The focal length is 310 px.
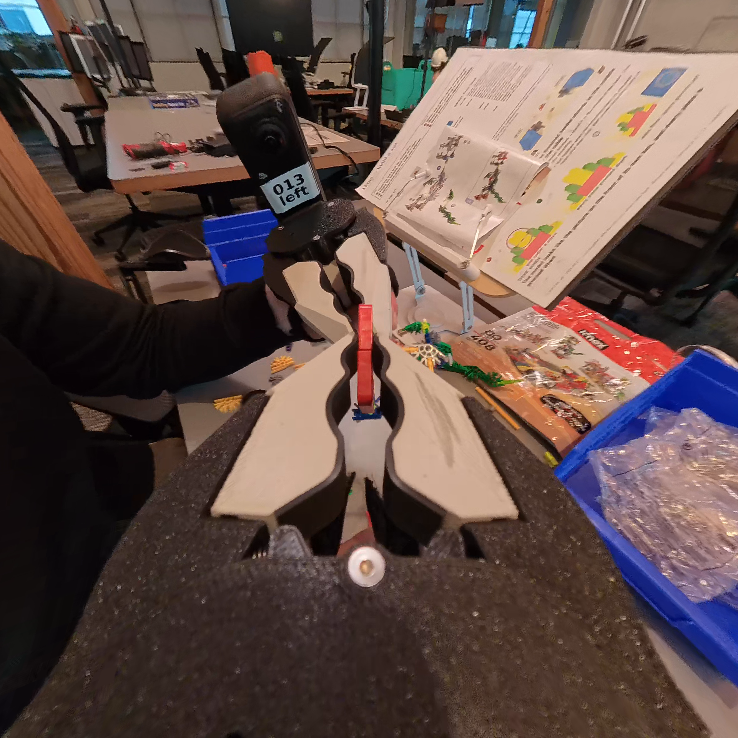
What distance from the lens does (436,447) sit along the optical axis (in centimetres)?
7.9

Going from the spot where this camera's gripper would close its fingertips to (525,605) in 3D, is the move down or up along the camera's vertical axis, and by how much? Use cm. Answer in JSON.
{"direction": "down", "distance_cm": 5.1}

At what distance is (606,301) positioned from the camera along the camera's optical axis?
1835mm

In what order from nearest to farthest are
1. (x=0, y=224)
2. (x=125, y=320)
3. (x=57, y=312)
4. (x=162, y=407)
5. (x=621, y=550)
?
(x=621, y=550) < (x=57, y=312) < (x=125, y=320) < (x=162, y=407) < (x=0, y=224)

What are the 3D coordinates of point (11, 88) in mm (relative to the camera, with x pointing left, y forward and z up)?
(4800, 4160, 3768)

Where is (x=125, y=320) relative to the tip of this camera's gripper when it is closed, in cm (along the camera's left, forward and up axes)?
(29.0, 21.5, 4.2)

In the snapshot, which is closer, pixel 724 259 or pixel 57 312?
pixel 57 312

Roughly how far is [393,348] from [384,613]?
8.7cm

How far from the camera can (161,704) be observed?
0.125 feet

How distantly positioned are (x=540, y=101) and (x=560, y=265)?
0.811 ft

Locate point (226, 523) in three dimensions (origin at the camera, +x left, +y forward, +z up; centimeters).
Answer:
(2.8, 6.2, -3.1)

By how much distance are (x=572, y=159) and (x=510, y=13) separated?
22.457ft

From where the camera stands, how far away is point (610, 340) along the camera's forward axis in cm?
56.9

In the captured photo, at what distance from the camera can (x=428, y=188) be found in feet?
1.60

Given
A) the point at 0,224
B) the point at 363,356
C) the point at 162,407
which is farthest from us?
the point at 0,224

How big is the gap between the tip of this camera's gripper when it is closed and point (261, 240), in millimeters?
713

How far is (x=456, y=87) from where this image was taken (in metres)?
0.51

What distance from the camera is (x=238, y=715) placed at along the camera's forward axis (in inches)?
1.48

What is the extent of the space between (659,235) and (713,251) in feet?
0.58

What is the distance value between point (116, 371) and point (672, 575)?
63.2cm

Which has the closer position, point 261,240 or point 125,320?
point 125,320

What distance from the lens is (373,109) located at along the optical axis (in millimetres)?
1126

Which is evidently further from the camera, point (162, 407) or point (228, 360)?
point (162, 407)

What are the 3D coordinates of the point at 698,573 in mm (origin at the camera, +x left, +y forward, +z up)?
(-307, 289, -191)

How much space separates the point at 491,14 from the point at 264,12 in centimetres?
340.0

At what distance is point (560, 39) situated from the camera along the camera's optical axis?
4.75 meters

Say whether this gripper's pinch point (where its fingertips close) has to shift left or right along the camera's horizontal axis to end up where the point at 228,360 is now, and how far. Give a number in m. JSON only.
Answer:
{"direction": "left", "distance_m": 0.180}
